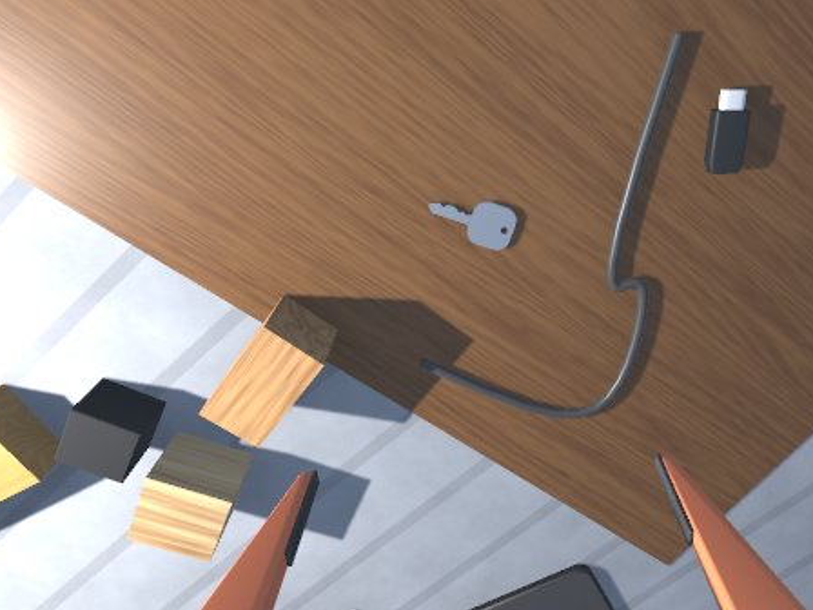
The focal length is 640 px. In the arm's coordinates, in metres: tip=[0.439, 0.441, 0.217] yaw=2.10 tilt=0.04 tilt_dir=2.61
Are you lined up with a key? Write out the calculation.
Key: pixel (481, 222)
Going straight down, the gripper lands at: (464, 240)
Error right in the image ≈ 0.010 m
Error up in the image ≈ 0.011 m
Image right, in the arm's axes = (cos(yaw), sin(yaw)) = (cos(2.10), sin(2.10)) = (-0.505, 0.863)
Image up, in the arm's axes = (-sin(yaw), cos(yaw)) = (-0.863, -0.505)
Move = error right × image right + error up × image up = 0.010 × (-0.505, 0.863) + 0.011 × (-0.863, -0.505) = (-0.015, 0.003) m
Goal = tip + move = (0.439, 0.441) + (-0.015, 0.003) = (0.424, 0.444) m
Length of the move = √((-0.015)² + 0.003²) = 0.015 m
Lined up (within 0.02 m)? 0.015 < 0.02, so yes
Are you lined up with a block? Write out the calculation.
Block: pixel (271, 373)
Going straight down, the gripper lands at: (464, 240)
Error right in the image ≈ -0.106 m
Error up in the image ≈ -0.054 m
Image right, in the arm's axes = (cos(yaw), sin(yaw)) = (cos(2.10), sin(2.10)) = (-0.505, 0.863)
Image up, in the arm's axes = (-sin(yaw), cos(yaw)) = (-0.863, -0.505)
Move = error right × image right + error up × image up = -0.106 × (-0.505, 0.863) + (-0.054) × (-0.863, -0.505) = (0.100, -0.064) m
Goal = tip + move = (0.439, 0.441) + (0.100, -0.064) = (0.539, 0.377) m
Length of the move = √(0.100² + (-0.064)²) = 0.119 m
Lined up (within 0.02 m)? 0.119 ≥ 0.02, so no
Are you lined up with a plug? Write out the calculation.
Plug: pixel (726, 133)
Going straight down, the gripper lands at: (464, 240)
Error right in the image ≈ 0.141 m
Error up in the image ≈ 0.054 m
Image right, in the arm's axes = (cos(yaw), sin(yaw)) = (cos(2.10), sin(2.10)) = (-0.505, 0.863)
Image up, in the arm's axes = (-sin(yaw), cos(yaw)) = (-0.863, -0.505)
Move = error right × image right + error up × image up = 0.141 × (-0.505, 0.863) + 0.054 × (-0.863, -0.505) = (-0.118, 0.094) m
Goal = tip + move = (0.439, 0.441) + (-0.118, 0.094) = (0.321, 0.535) m
Length of the move = √((-0.118)² + 0.094²) = 0.151 m
Lined up (within 0.02 m)? 0.151 ≥ 0.02, so no
